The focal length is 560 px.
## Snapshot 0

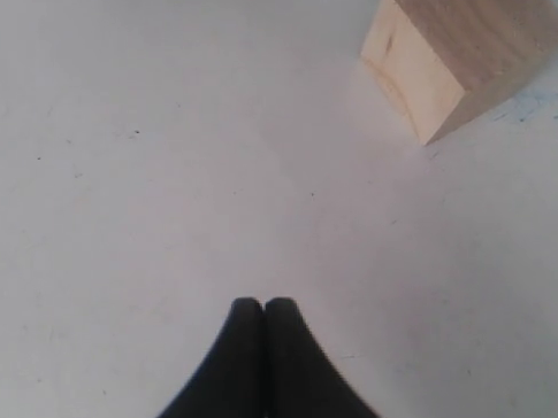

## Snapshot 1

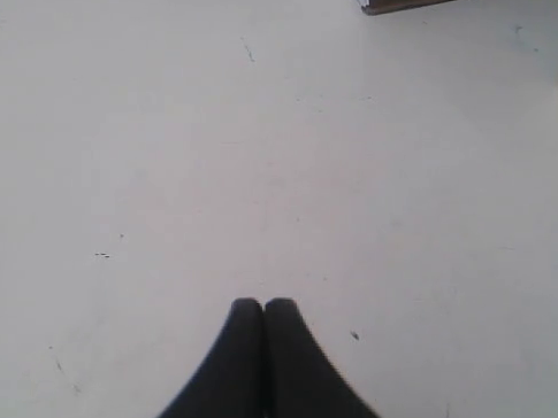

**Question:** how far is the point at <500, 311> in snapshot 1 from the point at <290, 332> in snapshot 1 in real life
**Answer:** approximately 0.202 metres

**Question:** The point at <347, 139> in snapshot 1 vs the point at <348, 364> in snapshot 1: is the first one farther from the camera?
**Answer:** yes

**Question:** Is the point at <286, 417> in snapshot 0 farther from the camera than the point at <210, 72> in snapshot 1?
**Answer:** no

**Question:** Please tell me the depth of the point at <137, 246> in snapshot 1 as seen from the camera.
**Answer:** approximately 0.320 metres

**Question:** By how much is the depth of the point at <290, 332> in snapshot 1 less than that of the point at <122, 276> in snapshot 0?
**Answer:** 0.170 metres

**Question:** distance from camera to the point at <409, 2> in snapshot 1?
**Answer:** approximately 0.484 metres

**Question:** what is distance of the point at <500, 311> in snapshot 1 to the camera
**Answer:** approximately 0.272 metres

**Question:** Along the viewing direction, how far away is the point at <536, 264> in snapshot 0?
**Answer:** approximately 0.280 metres

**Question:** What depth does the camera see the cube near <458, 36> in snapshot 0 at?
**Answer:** approximately 0.243 metres

